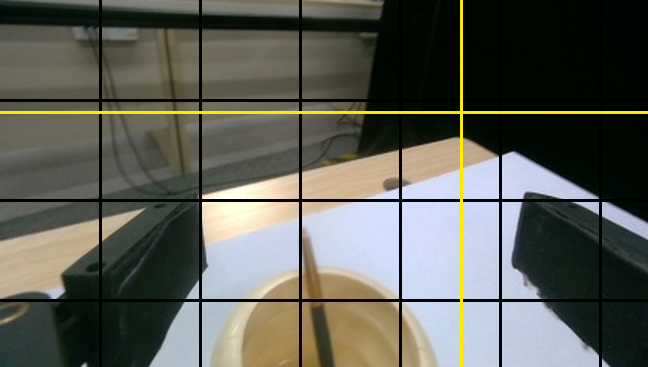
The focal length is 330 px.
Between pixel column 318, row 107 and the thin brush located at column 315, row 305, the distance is 186 centimetres.
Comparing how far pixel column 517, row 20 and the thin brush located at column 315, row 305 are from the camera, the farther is pixel column 517, row 20.
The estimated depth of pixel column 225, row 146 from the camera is 167 centimetres.
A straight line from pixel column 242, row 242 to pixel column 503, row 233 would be 30 centimetres long.
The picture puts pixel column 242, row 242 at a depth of 32 centimetres.
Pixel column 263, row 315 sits 16 centimetres from the camera.
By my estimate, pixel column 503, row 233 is 38 centimetres from the camera.
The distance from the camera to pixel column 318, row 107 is 196 centimetres.
